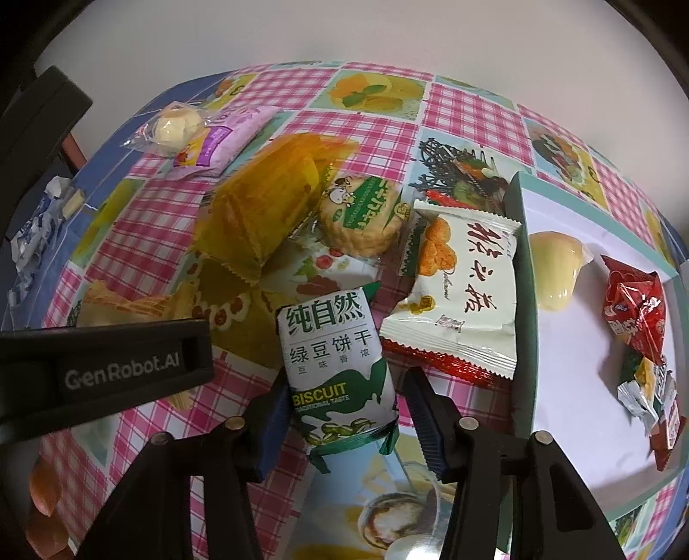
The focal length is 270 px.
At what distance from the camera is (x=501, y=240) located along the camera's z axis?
11.6 centimetres

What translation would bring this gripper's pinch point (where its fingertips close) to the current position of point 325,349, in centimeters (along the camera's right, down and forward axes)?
(-1.0, -1.8, -2.4)

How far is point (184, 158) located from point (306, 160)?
119mm

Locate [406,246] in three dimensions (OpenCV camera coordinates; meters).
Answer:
(0.031, -0.031, 0.137)

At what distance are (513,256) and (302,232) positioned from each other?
4.84 inches

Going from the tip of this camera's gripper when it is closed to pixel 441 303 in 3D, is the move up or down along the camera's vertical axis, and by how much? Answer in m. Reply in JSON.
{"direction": "up", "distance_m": 0.037}

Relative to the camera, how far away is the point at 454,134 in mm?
202

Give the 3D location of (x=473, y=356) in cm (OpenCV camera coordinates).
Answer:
(5.3, 2.3, 10.2)

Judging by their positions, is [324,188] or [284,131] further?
[284,131]

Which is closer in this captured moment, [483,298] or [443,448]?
[443,448]

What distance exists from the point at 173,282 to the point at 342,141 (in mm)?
141

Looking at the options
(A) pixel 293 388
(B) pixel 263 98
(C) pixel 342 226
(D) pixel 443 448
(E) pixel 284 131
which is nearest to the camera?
(D) pixel 443 448

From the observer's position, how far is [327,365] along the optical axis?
0.335 ft

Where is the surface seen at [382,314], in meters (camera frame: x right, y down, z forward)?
(0.017, 0.006, 0.138)

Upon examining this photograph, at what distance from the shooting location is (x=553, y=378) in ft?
0.387

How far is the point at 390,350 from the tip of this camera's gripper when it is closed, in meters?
0.024

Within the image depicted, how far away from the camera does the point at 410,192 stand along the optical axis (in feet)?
0.560

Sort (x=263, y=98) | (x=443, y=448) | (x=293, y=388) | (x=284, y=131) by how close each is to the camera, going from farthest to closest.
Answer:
(x=263, y=98) → (x=284, y=131) → (x=293, y=388) → (x=443, y=448)

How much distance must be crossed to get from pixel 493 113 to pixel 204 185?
32.3cm

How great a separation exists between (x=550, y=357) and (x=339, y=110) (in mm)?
283

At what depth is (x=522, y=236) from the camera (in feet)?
0.409

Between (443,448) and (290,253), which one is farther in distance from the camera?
(290,253)

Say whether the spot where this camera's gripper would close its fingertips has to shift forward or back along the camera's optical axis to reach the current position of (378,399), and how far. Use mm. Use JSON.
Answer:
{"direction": "back", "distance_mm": 33}

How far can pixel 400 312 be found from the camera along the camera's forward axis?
108 millimetres

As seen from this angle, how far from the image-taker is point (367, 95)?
22.9cm

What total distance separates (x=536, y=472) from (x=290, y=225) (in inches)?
5.94

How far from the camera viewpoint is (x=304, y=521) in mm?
97
